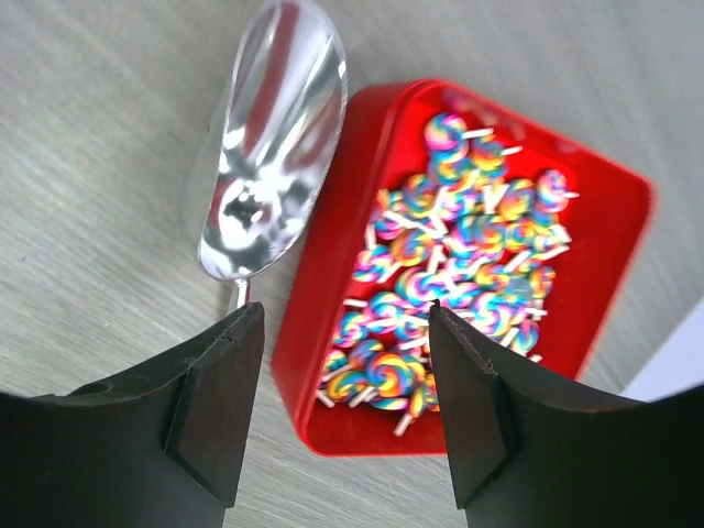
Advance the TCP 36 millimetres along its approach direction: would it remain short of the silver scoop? Yes
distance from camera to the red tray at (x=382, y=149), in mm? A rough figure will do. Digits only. 179
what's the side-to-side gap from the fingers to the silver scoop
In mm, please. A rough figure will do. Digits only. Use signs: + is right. -32
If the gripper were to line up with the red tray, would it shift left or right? right
